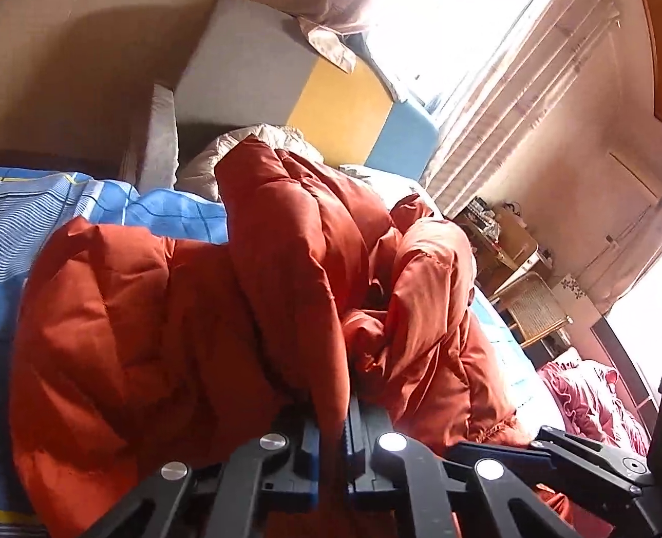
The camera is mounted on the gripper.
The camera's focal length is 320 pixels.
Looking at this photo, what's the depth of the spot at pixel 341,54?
Approximately 0.884 m
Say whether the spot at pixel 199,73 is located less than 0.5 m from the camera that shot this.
No
